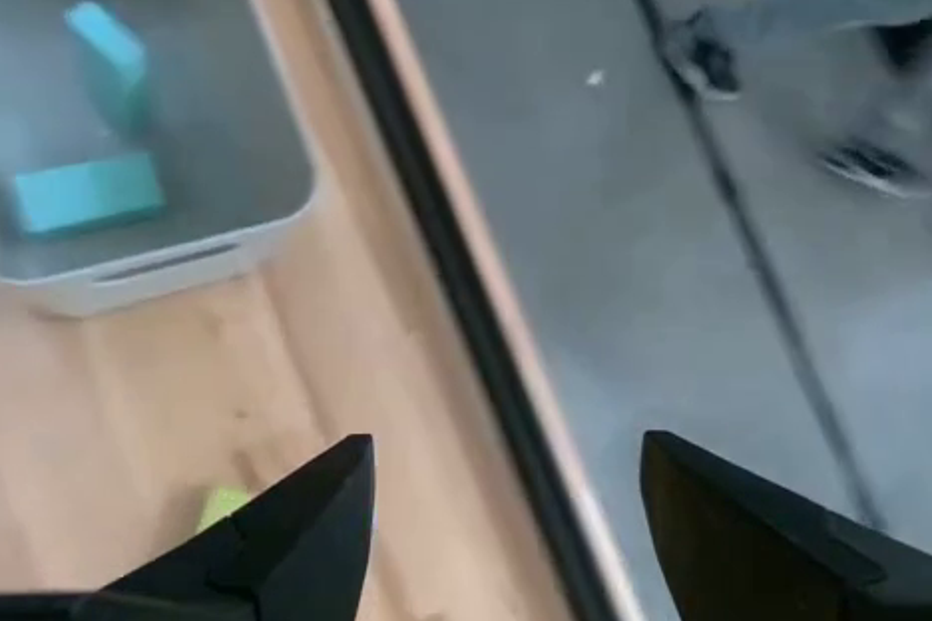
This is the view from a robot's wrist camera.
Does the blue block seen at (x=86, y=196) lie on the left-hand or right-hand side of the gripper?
Left!
